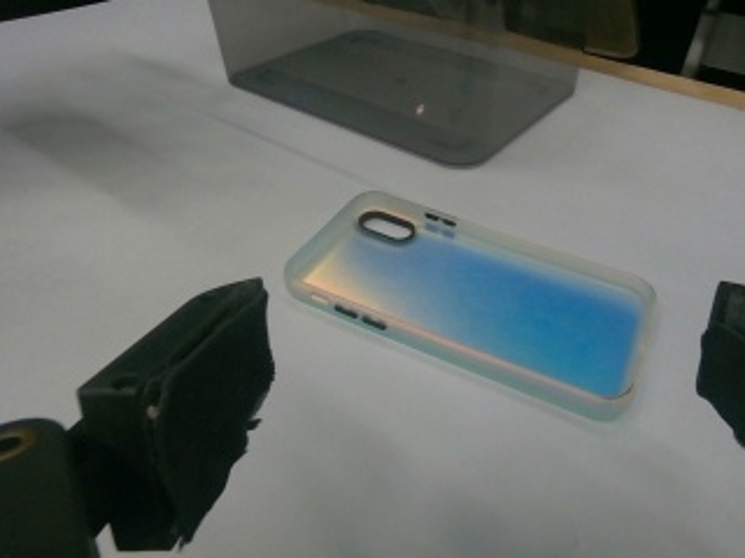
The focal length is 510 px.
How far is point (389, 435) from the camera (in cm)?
16.9
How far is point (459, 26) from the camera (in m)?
0.243
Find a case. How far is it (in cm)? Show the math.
Position in the image: (524, 312)
Endpoints: (306, 244), (639, 355)
Apparent span = sqrt((639 - 306)^2 + (355 - 244)^2) = 351 px
Real span ≈ 15.3 cm
Depth = focal length * real span / apparent span = 510 * 15.3 / 351 = 22.2 cm
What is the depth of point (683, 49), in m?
1.556
